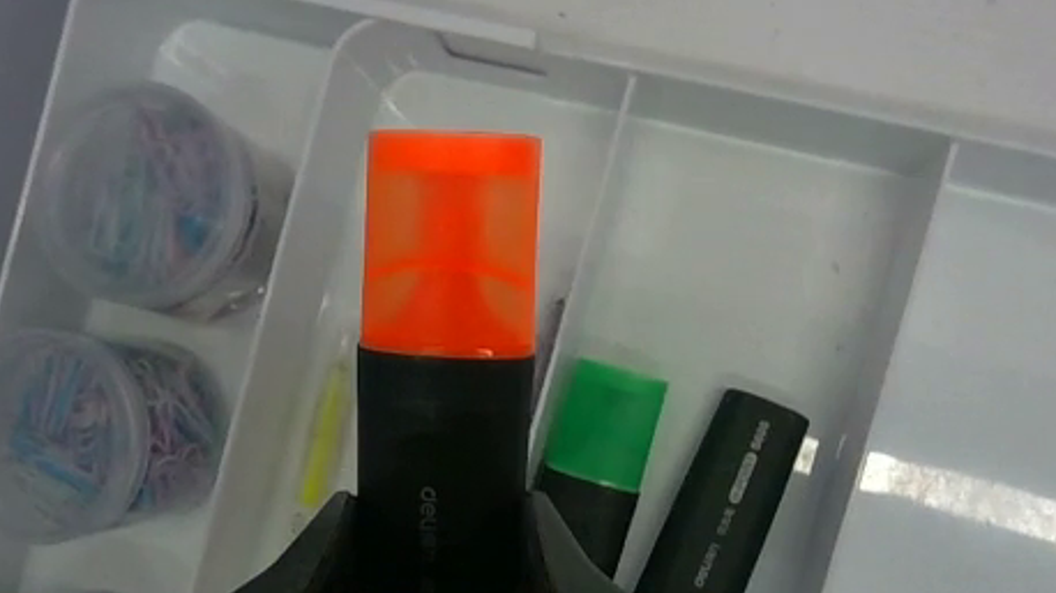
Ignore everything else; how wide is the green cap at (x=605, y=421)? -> roughly 1.0 inches
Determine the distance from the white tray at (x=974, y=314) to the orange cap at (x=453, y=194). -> roughly 7.1 inches
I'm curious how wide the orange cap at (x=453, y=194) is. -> roughly 0.9 inches
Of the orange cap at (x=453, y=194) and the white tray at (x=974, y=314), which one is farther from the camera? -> the white tray
